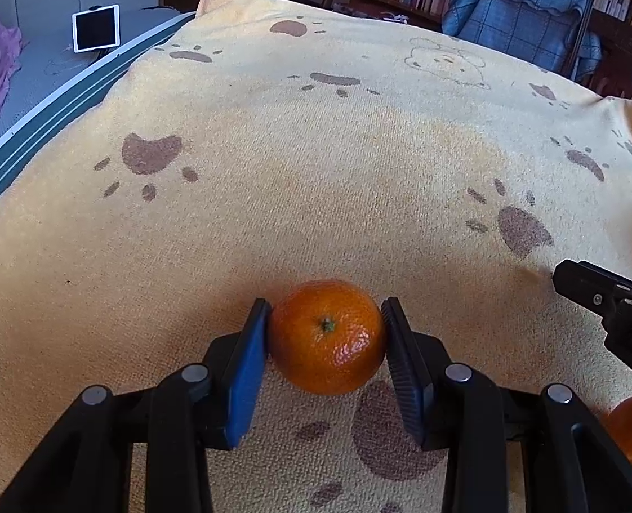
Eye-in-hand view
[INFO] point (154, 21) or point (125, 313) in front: point (125, 313)
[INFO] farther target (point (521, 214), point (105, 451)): point (521, 214)
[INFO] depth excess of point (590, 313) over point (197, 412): 8.1 centimetres
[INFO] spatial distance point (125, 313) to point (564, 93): 53.3 centimetres
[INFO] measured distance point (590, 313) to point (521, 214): 7.9 centimetres
